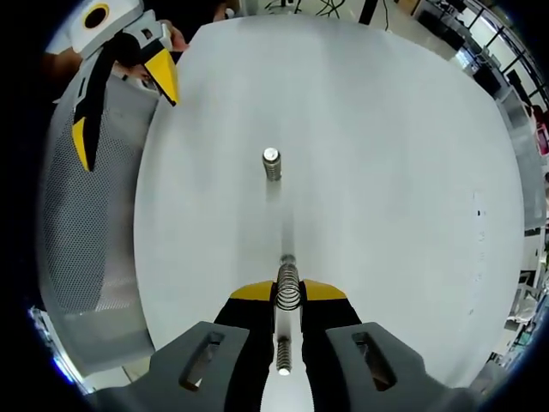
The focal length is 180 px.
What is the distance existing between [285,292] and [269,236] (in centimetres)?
8.7

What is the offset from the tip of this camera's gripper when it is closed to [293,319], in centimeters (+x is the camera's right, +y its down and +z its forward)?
(0.9, 7.0, 4.7)

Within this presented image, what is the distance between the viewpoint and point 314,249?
0.19m

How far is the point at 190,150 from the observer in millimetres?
205

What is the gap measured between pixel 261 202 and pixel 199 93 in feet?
0.64

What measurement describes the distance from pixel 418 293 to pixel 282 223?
0.21 m

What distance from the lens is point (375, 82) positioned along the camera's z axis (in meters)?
0.22

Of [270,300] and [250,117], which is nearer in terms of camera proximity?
[270,300]

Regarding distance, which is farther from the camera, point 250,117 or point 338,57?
point 338,57

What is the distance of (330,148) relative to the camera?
0.20 meters

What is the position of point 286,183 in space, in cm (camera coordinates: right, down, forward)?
(0.5, -2.0, 19.7)

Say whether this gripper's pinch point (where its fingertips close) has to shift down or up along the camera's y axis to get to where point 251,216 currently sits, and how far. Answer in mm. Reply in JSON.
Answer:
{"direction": "up", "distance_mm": 46}

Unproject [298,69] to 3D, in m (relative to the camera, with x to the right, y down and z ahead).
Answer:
(0.026, -0.203, 0.226)

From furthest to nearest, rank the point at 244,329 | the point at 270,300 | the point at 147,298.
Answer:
the point at 147,298, the point at 270,300, the point at 244,329

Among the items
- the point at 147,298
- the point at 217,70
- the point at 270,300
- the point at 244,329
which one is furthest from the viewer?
the point at 217,70

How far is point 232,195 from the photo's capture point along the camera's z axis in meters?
0.20

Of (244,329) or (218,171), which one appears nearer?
(244,329)

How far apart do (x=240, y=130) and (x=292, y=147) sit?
0.225 ft

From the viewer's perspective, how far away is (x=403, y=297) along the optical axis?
0.17m

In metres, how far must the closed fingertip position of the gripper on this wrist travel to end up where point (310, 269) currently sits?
0.06

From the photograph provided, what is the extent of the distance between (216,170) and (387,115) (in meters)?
0.25

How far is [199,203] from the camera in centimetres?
19.4

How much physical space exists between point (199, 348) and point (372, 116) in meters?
0.29

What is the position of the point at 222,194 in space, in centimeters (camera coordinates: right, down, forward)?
(-6.6, -0.9, 19.6)

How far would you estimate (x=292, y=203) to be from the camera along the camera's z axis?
7.62 inches

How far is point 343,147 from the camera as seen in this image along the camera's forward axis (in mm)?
204

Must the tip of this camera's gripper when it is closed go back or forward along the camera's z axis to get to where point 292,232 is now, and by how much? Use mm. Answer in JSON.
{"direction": "forward", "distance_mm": 63}
